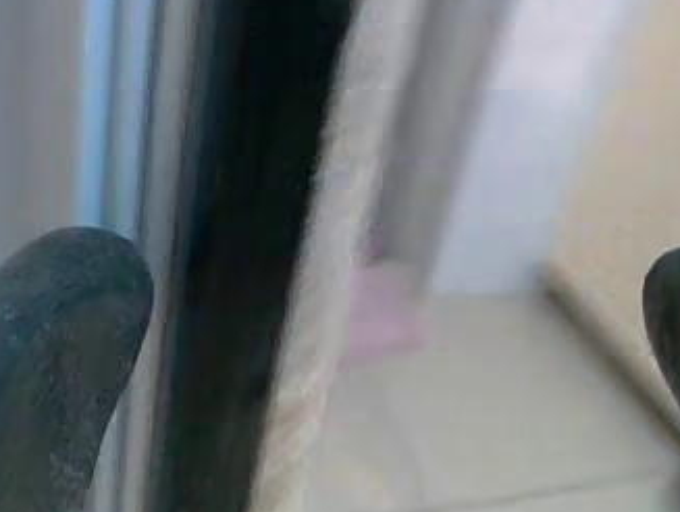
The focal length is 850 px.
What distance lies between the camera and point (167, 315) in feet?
0.35

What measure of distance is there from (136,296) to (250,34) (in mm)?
31

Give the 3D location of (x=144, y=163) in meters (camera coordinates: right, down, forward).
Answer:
(-0.023, -0.011, 0.099)

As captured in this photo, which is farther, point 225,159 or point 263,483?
point 263,483

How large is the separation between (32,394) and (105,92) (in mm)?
38

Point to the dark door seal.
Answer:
(275, 107)

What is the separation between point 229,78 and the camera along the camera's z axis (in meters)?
0.09

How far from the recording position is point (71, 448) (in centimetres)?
8.0

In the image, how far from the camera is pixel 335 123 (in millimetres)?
100

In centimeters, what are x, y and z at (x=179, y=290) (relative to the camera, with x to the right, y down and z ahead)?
(-2.0, 0.4, 10.6)

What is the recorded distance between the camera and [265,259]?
10.6cm

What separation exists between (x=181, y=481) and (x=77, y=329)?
0.158 ft

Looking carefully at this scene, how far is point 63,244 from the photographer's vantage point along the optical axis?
8.8cm

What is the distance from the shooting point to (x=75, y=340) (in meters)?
0.08

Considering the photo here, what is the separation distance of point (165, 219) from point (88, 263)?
1.8cm

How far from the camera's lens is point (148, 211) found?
102 mm
